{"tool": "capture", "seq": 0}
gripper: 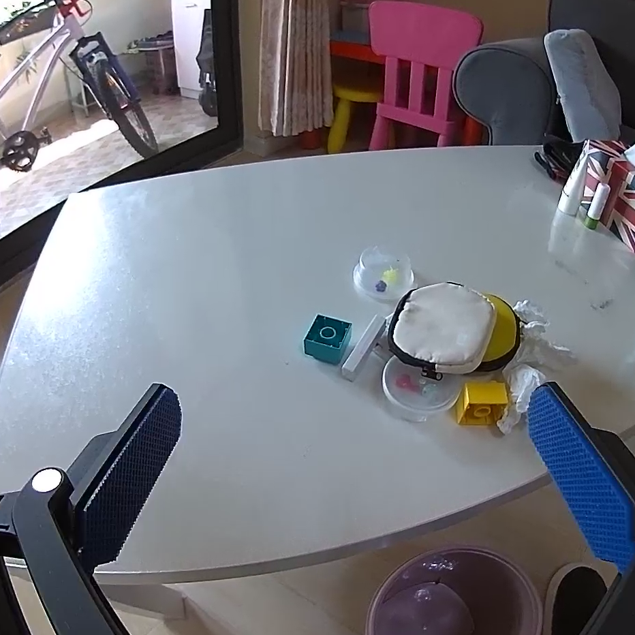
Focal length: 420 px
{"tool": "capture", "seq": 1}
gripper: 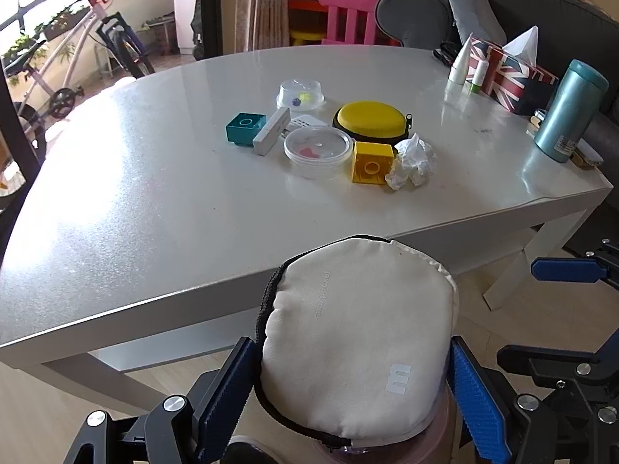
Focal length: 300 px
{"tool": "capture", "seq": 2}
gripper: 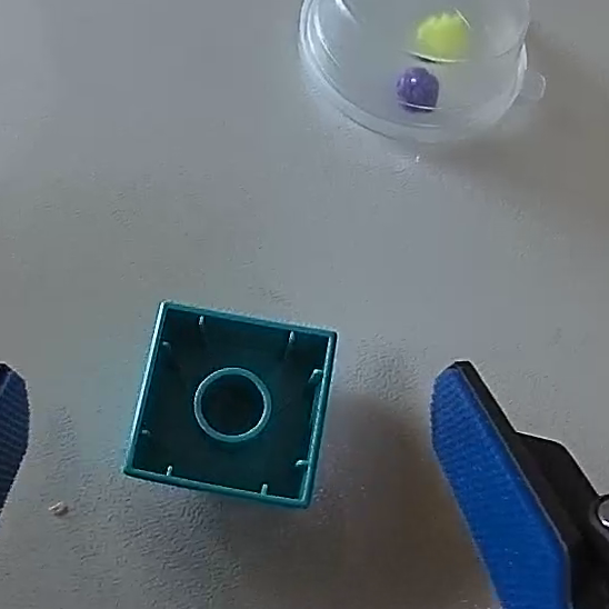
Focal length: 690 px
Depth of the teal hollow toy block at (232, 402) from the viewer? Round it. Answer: 12 cm
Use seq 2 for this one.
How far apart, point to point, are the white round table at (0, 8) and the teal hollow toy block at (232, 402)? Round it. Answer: 13 cm
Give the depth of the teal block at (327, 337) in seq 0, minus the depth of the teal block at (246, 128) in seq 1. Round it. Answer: 10 cm
